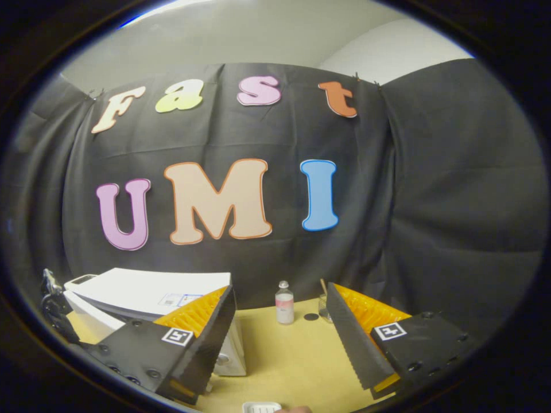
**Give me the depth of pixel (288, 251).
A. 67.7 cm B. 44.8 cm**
A

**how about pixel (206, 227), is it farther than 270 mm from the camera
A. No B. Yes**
B

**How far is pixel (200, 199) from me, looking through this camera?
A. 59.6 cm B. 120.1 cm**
A

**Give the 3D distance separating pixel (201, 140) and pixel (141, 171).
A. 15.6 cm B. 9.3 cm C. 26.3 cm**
C

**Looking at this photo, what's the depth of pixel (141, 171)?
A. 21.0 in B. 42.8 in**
A

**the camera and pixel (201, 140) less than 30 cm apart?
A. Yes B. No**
B

